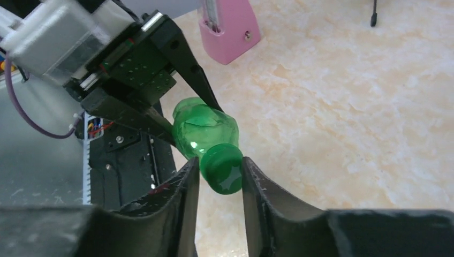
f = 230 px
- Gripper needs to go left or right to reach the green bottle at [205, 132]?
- Left.
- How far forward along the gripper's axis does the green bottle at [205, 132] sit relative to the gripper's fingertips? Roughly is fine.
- About 4 cm.
